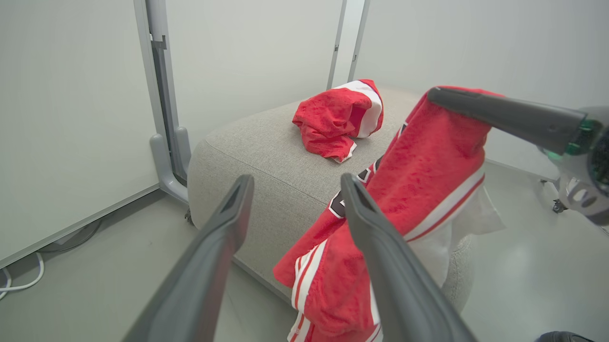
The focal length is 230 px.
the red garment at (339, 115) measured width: 0.15 metres
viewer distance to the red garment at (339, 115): 0.38 metres
